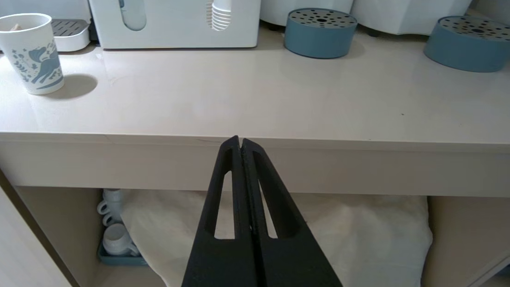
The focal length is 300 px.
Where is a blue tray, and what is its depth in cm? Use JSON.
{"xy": [110, 260], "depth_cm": 73.6}
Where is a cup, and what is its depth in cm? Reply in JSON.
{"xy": [26, 44], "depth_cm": 36.4}
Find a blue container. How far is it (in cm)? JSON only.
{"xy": [319, 28], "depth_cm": 48.1}
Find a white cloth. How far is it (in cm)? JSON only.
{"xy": [369, 228], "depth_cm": 63.0}
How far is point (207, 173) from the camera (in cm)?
38.9
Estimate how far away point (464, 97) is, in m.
0.42
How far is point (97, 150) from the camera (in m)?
0.37
